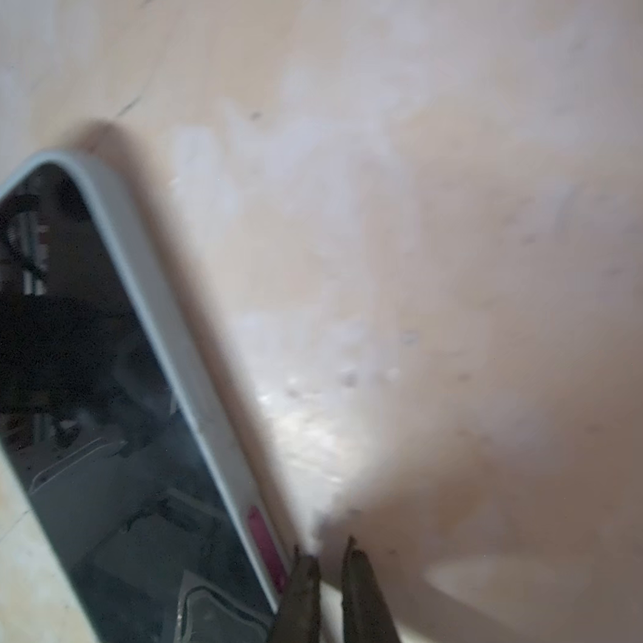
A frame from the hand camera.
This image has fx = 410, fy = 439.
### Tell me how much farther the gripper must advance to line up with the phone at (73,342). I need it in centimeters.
Around 3 cm.

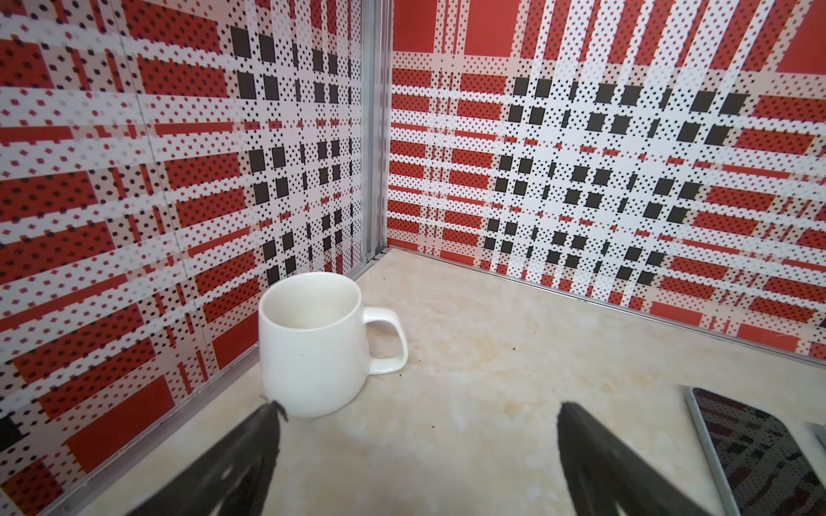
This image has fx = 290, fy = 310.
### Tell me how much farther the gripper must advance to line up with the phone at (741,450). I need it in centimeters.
Around 9 cm.

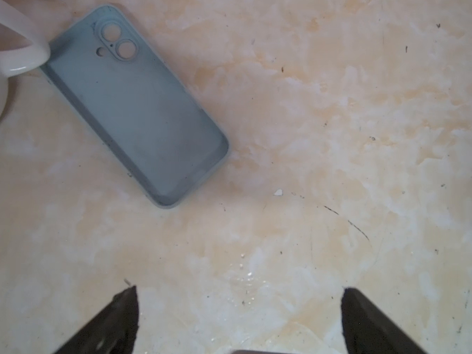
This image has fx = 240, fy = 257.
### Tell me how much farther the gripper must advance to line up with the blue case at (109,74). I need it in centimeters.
Around 14 cm.

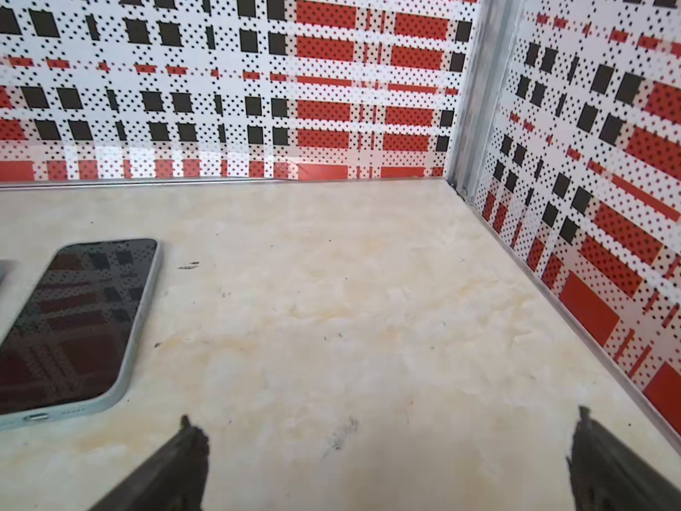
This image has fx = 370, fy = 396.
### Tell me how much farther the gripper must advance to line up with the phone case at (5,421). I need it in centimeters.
Around 7 cm.

